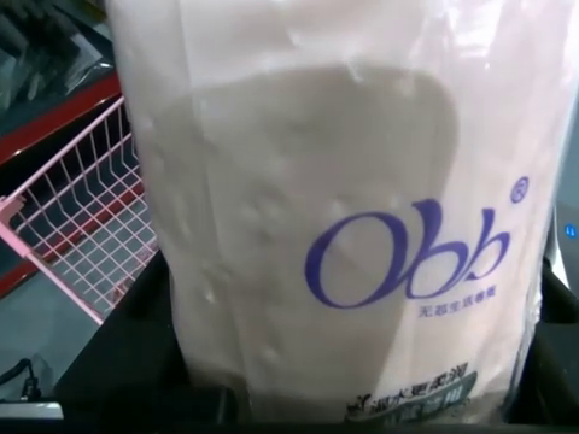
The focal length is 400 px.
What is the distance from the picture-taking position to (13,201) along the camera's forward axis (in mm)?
524

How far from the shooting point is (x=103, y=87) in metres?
0.830

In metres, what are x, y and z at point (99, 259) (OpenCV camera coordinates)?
(-0.557, 0.126, 1.182)

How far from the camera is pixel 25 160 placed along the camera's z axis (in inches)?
32.06

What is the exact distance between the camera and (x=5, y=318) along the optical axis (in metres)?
1.079

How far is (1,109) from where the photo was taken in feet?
2.446

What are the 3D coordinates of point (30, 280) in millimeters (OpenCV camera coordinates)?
(-713, 175, 1115)

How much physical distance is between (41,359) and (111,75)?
30.52 inches

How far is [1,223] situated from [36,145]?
34.4cm

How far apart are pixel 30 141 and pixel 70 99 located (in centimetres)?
11.2

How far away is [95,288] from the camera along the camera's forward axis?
116.7 cm

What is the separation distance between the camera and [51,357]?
3.557ft

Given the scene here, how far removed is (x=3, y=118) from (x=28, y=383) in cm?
58.3

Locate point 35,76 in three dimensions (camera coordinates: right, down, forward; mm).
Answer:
(-492, -273, 783)

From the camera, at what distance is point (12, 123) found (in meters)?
0.768

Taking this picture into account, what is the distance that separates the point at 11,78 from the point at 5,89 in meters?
0.028

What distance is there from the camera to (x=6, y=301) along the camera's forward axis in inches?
42.88

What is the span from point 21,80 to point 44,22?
159mm
